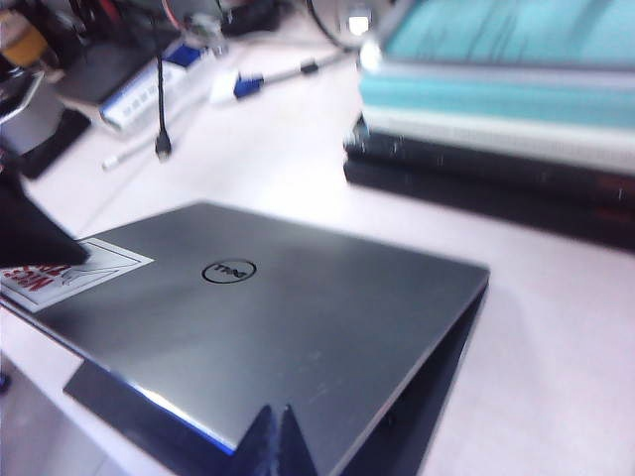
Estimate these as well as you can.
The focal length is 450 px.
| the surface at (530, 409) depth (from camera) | 0.289 meters. |
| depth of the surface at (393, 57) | 0.400 meters. |
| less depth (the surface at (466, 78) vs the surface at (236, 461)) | The surface at (236, 461). |
